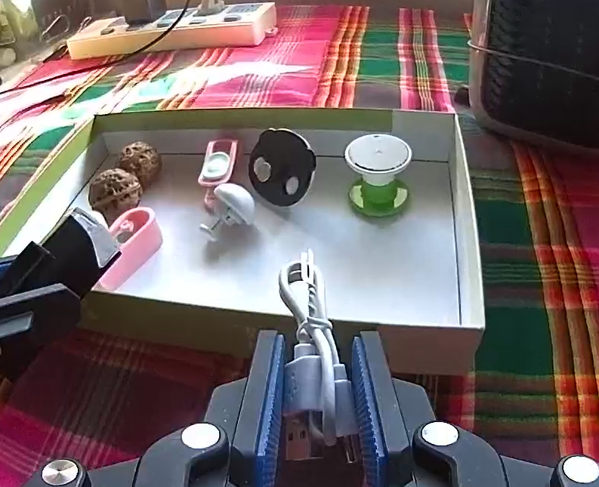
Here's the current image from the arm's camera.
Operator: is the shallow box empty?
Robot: no, there are several small things in it.
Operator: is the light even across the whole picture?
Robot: no, there's a bright washed-out patch toward the upper left, while other parts are in shadow.
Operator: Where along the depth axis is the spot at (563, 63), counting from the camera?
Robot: 22.5 cm
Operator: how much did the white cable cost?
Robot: i can't tell what the cable cost from a photo.
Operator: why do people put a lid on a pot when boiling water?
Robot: it keeps the heat in so the water boils faster.
